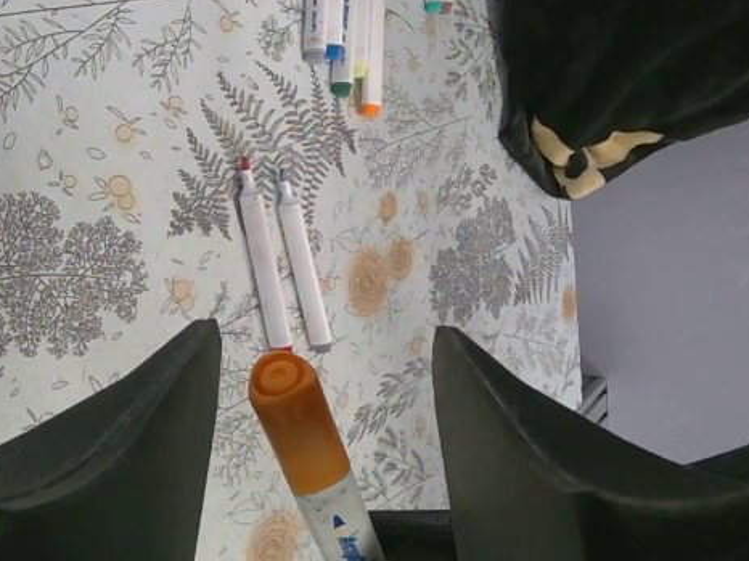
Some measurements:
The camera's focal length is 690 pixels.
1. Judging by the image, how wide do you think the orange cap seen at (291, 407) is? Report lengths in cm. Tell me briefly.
1.2 cm or so.
